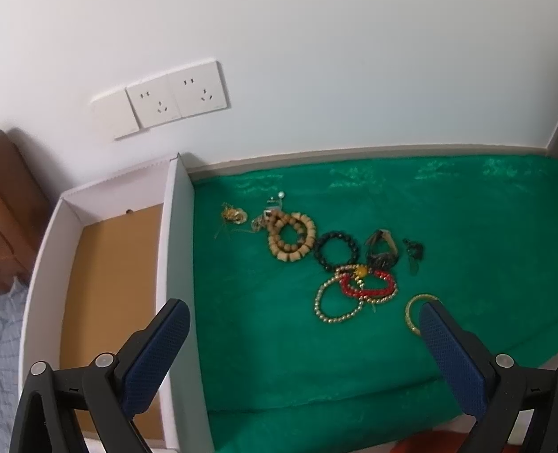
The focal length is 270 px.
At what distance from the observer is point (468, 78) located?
15.39 inches

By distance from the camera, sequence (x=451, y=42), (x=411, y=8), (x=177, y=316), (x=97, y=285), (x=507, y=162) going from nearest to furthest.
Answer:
(x=177, y=316), (x=411, y=8), (x=451, y=42), (x=97, y=285), (x=507, y=162)

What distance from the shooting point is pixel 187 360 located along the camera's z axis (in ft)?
1.008

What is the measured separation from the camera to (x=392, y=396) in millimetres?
284

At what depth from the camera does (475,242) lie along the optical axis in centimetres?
40.7

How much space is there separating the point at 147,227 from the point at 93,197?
15.0 cm

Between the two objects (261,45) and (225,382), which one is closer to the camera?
(225,382)

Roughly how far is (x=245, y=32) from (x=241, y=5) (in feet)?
0.149

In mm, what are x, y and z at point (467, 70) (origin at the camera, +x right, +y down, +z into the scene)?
(362, -309, 378)

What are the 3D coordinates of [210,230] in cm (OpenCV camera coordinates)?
(-12.3, 0.7, 48.6)

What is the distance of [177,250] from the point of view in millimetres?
383

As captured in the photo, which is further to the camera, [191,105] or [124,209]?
[124,209]

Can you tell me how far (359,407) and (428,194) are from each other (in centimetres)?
40.7

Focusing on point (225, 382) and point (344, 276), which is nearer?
point (225, 382)

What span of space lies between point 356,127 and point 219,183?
29.0 centimetres

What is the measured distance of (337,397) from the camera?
29.6 cm

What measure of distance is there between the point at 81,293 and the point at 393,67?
2.346 feet

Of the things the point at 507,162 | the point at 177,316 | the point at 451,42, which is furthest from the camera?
the point at 507,162

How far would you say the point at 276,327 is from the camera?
1.205 ft

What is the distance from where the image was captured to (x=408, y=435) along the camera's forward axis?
0.250 meters

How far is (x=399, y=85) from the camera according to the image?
41.7 centimetres

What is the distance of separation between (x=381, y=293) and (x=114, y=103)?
549 mm

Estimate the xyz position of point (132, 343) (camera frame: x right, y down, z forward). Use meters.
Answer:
(-0.049, 0.038, 0.075)
